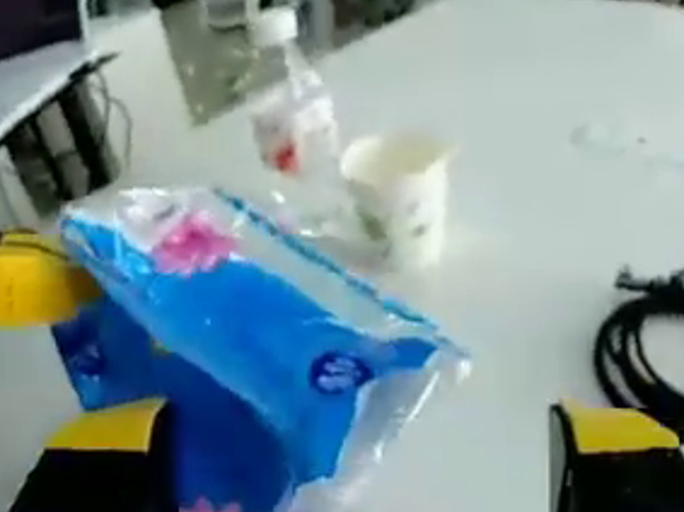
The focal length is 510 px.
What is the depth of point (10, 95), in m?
0.476
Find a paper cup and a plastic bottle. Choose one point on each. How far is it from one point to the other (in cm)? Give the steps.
Paper cup: pixel (412, 208), depth ≈ 31.7 cm
Plastic bottle: pixel (293, 124), depth ≈ 34.9 cm
Difference in the image plane ≈ 9.6 cm
Depth difference = 34.9 − 31.7 = 3.2 cm
Total distance = √(difference in the image plane² + depth difference²) = √(9.6² + 3.2²) = 10.1 cm
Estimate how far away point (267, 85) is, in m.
0.347
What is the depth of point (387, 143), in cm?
35.4
